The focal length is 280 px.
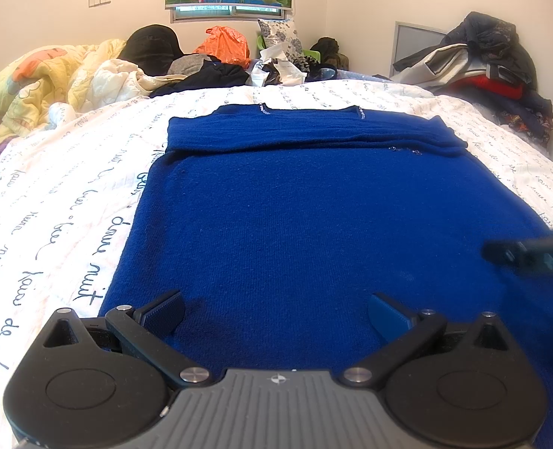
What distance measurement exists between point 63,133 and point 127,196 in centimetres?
36.6

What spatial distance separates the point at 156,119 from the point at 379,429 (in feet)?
1.791

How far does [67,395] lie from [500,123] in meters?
2.036

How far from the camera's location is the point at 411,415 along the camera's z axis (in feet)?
0.139

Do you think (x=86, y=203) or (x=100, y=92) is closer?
(x=86, y=203)

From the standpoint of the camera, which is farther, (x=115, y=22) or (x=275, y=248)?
(x=115, y=22)

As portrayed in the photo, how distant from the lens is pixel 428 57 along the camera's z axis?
4.222 feet

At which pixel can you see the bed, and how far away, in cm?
[68, 187], 26.5 cm

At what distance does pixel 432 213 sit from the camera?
8.59 inches

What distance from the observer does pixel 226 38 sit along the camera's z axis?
135.5 centimetres

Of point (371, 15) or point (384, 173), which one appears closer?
point (384, 173)

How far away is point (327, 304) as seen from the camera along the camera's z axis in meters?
0.148

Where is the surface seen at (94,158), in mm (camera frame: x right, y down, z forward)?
(-261, -96, 332)

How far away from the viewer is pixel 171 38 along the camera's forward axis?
84.5cm

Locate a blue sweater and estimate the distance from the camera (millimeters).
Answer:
(318, 210), 220 millimeters

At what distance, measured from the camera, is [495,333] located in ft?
0.225

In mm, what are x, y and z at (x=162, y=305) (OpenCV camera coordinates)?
(-50, 35, 112)

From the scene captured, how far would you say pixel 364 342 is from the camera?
0.419 feet

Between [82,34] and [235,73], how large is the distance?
5.497 ft
